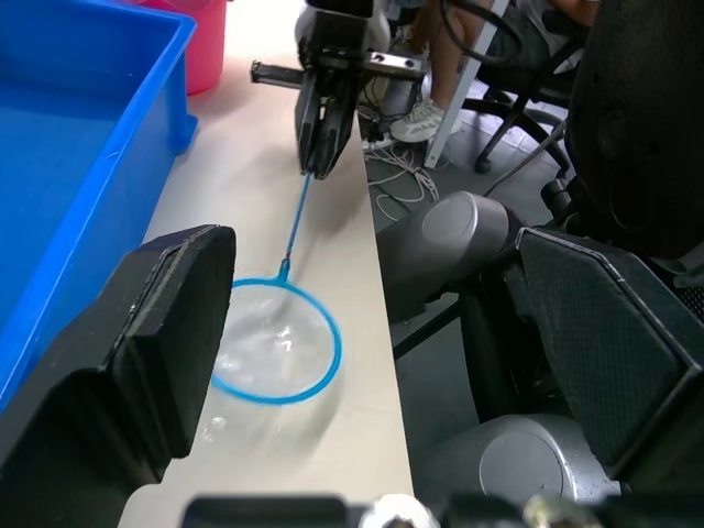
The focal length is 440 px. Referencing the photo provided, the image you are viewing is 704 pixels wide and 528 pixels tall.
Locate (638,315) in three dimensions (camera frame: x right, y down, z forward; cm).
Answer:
(4.3, 0.8, 6.3)

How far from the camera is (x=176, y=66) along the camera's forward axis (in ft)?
0.875

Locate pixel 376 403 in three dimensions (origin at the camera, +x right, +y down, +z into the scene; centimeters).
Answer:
(1.4, 7.4, 23.0)

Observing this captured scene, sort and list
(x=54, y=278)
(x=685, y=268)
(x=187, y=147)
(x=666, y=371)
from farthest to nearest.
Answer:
(x=187, y=147), (x=685, y=268), (x=54, y=278), (x=666, y=371)

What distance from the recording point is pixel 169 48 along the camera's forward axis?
241 millimetres

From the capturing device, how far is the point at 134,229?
0.797 feet

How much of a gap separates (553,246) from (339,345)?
165 millimetres

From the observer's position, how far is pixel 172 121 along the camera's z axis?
0.287m

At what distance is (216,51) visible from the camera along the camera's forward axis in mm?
354

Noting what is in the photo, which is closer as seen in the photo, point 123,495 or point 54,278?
point 123,495

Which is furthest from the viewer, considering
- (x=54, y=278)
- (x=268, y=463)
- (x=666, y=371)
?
(x=268, y=463)

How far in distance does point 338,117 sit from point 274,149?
8.1 cm

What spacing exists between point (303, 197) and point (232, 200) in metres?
0.049

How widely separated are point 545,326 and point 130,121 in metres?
0.199

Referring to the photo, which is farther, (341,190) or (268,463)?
(341,190)

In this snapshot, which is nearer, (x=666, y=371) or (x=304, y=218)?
(x=666, y=371)

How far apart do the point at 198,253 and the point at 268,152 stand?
0.933ft

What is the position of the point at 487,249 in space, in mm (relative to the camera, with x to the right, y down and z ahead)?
(134, -13, 422)

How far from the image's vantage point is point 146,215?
0.265 meters

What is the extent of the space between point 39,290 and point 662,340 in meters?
0.164

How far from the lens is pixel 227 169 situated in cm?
32.0

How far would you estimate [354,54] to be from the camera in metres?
0.278

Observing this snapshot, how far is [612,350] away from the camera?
67mm
